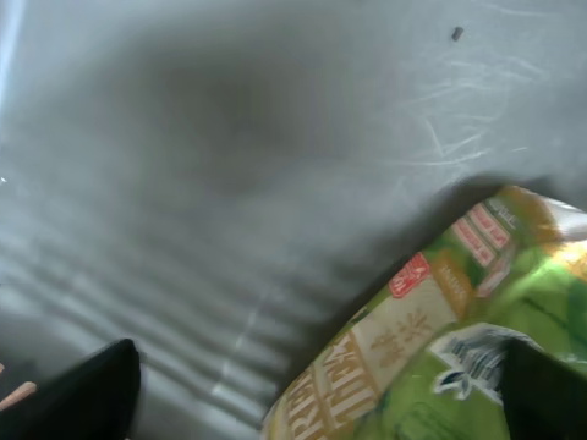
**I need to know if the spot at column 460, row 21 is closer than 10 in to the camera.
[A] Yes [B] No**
[A]

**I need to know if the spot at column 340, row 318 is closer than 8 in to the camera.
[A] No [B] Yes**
[B]

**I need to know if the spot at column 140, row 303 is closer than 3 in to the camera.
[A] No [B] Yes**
[A]

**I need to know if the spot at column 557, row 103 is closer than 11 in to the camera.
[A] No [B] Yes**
[B]

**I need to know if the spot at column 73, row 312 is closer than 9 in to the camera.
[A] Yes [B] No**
[A]

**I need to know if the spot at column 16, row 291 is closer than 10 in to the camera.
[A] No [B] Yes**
[B]

